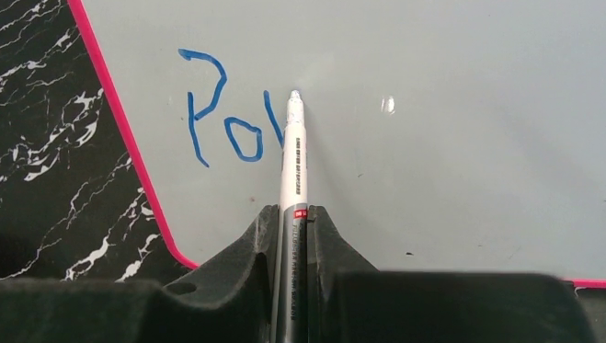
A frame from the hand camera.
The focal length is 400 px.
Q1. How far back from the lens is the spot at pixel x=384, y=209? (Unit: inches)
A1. 8.9 in

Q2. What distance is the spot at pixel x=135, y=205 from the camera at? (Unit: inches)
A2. 13.2 in

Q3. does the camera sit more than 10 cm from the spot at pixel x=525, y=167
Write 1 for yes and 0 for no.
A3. 1

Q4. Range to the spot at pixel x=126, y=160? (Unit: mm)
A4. 352 mm

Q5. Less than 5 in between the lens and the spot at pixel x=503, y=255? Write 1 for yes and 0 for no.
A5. 0

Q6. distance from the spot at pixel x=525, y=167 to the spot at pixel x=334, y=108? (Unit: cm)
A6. 10.3 cm

